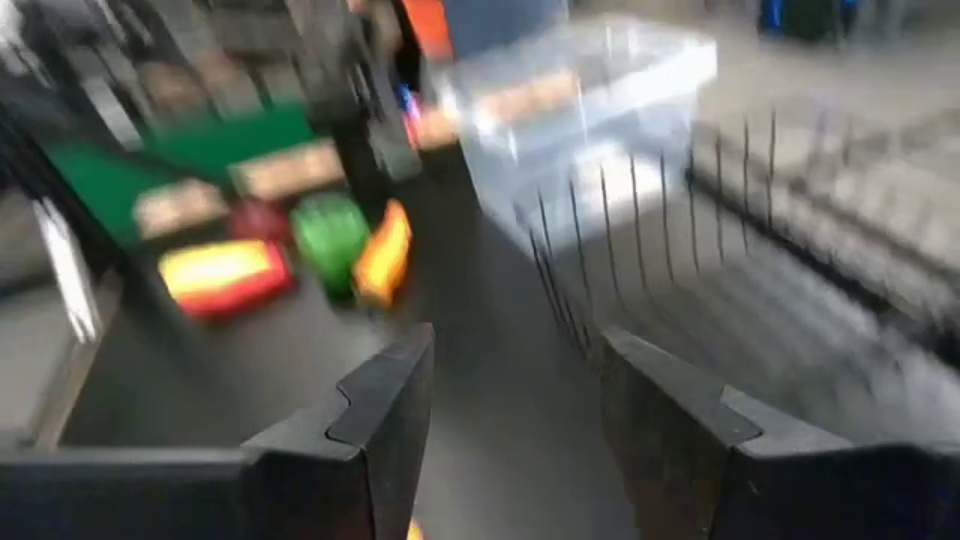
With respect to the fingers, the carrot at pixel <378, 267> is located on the left.
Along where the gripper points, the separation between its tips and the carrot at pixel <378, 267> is 37.8 centimetres.
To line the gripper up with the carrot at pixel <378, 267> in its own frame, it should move 11.2 centimetres left and 12.1 centimetres down.
